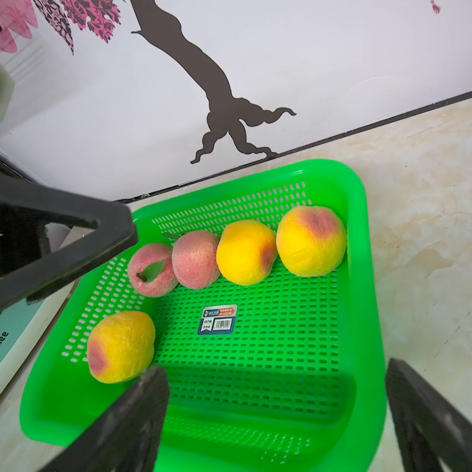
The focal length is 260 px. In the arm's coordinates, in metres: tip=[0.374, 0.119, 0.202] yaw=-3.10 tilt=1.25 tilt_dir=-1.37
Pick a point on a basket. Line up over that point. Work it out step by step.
Basket: at (278, 400)
Where the gripper would land: (342, 424)
Error right in the image ~ -0.083 m
Error up in the image ~ 0.034 m
Image right, in the arm's axes = (cos(yaw), sin(yaw)) = (cos(-3.10), sin(-3.10)) = (-0.999, -0.042)
Image up, in the arm's axes = (-sin(yaw), cos(yaw)) = (0.042, -0.999)
Move = error right * image right + error up * image up = -0.083 * (-0.999, -0.042) + 0.034 * (0.042, -0.999) = (0.084, -0.030) m
Goal = tip + move = (0.374, 0.119) + (0.084, -0.030) = (0.458, 0.089) m
Length of the move = sqrt(0.084**2 + (-0.030)**2) = 0.089 m
Lined up before moving (within 0.02 m)? 0.089 >= 0.02, so no
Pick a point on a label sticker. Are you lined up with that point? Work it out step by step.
Label sticker: at (218, 320)
Where the gripper would land: (342, 424)
Error right in the image ~ -0.165 m
Error up in the image ~ 0.124 m
Image right, in the arm's axes = (cos(yaw), sin(yaw)) = (cos(-3.10), sin(-3.10)) = (-0.999, -0.042)
Image up, in the arm's axes = (-sin(yaw), cos(yaw)) = (0.042, -0.999)
Move = error right * image right + error up * image up = -0.165 * (-0.999, -0.042) + 0.124 * (0.042, -0.999) = (0.170, -0.117) m
Goal = tip + move = (0.374, 0.119) + (0.170, -0.117) = (0.544, 0.002) m
Length of the move = sqrt(0.170**2 + (-0.117)**2) = 0.206 m
Lined up (within 0.02 m)? 0.206 >= 0.02, so no
